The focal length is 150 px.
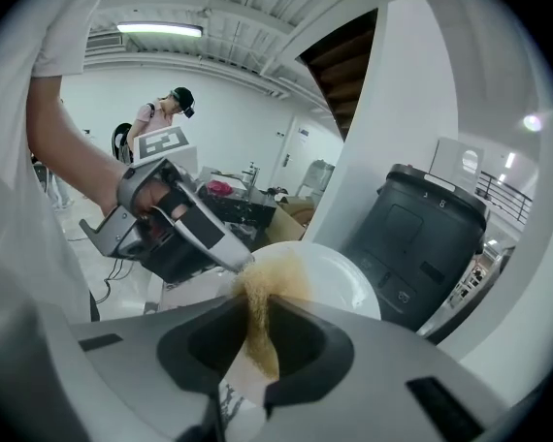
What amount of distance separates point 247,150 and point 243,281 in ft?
10.699

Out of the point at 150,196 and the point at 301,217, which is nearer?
the point at 150,196

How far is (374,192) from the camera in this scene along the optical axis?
89.3 cm

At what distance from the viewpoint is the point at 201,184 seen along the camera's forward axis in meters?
0.170

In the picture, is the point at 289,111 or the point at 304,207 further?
the point at 289,111

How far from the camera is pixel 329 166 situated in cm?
190.4

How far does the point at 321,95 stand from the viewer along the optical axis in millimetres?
2180

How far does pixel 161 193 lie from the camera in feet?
0.369

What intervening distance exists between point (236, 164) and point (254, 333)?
3.257 metres

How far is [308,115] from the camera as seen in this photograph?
2993 mm

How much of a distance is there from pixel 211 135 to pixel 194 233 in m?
3.165

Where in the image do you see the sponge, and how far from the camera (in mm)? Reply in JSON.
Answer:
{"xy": [268, 281], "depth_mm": 116}

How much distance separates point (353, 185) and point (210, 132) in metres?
2.847

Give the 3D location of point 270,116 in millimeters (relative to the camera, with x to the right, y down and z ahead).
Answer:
(-90, -2221, 2738)

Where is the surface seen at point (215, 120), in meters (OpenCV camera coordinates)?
(-1.141, -1.982, 2.382)

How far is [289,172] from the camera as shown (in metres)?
3.520

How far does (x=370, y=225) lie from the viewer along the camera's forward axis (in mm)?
675

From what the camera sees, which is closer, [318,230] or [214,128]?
[318,230]
